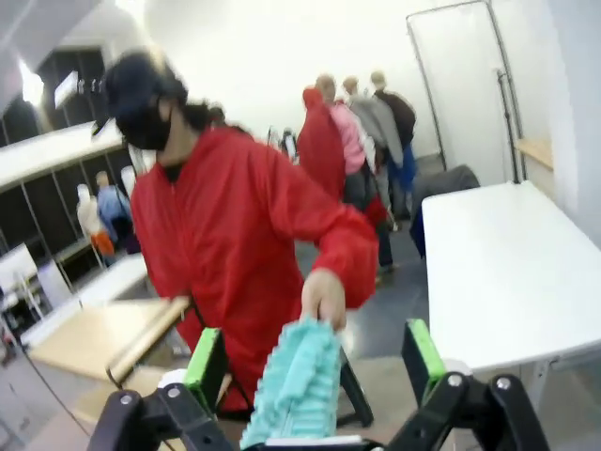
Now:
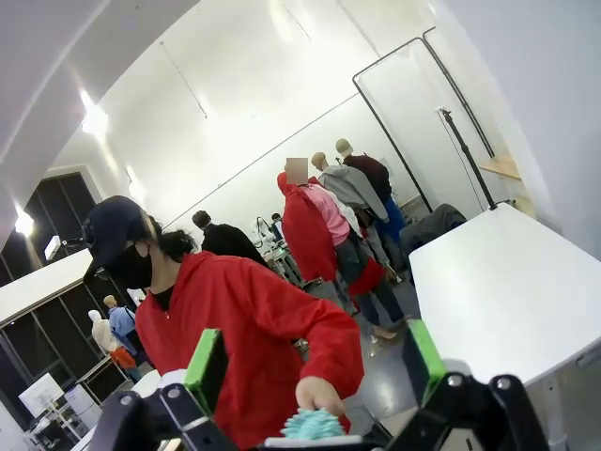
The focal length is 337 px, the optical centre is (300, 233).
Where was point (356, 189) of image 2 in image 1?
[379, 125]
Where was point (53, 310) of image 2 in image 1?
[44, 184]
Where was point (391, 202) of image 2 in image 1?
[408, 150]
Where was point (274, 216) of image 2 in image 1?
[286, 132]
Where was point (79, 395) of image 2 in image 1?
[52, 275]
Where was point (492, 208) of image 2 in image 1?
[516, 182]
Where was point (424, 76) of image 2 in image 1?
[477, 39]
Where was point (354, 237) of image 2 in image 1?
[367, 170]
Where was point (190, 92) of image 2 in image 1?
out of view
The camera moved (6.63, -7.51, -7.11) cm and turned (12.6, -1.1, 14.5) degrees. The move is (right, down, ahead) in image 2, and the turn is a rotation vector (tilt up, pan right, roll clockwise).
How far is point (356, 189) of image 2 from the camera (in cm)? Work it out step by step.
Same point in image 1: (379, 125)
Lens distortion: too large to triangulate
Depth by eye: about 315.9 cm
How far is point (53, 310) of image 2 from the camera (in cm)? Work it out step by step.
Same point in image 1: (44, 184)
Lens distortion: too large to triangulate
Depth by eye: about 565.0 cm
